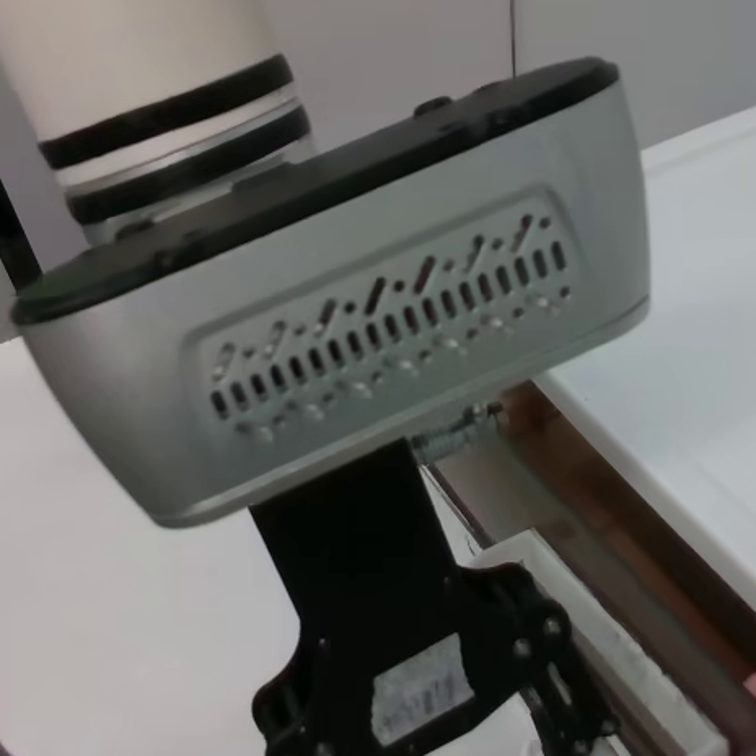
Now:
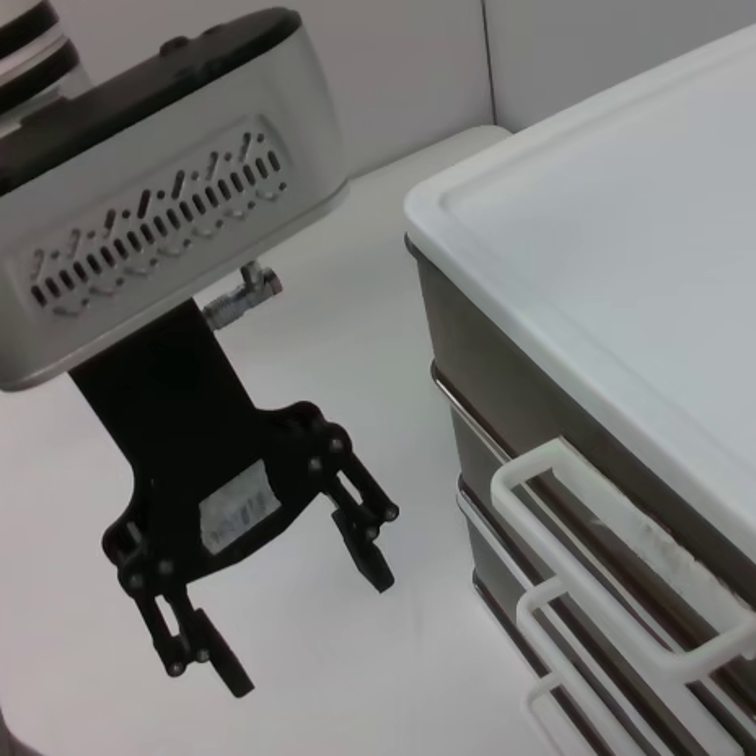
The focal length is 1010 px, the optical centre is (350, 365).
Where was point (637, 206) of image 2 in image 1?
[674, 267]
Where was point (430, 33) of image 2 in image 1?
[459, 67]
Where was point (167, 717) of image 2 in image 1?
[161, 739]
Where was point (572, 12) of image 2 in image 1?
[603, 57]
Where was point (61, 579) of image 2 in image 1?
[60, 590]
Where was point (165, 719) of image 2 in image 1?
[159, 740]
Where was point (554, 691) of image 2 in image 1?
hidden
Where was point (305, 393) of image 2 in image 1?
hidden
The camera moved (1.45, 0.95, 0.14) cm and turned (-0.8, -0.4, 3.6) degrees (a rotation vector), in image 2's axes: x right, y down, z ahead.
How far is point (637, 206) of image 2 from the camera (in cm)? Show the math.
Match in image 1: (674, 267)
Lens distortion: small
With the camera's turn undone = (674, 267) rotated by (0.8, 0.4, -3.6) degrees = (675, 232)
Parallax in x = 675 - 637 = 38 px
Pixels from centre = 675 - 350 = 325 px
Depth = (focal length * move right - pixels from centre * move ahead) / parallax = (1010 * 1.45 - 325 * 0.14) / 38 = (1464.5 - 45.5) / 38 = 1419 / 38 = 37.3 cm
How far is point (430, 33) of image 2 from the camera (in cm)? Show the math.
Match in image 1: (459, 67)
Lens distortion: small
With the camera's turn undone = (459, 67) rotated by (0.8, 0.4, -3.6) degrees = (447, 45)
Parallax in x = 447 - 430 = 17 px
Pixels from centre = 447 - 350 = 97 px
Depth = (focal length * move right - pixels from centre * move ahead) / parallax = (1010 * 1.45 - 97 * 0.14) / 17 = (1464.5 - 13.58) / 17 = 1450.92 / 17 = 85.3 cm
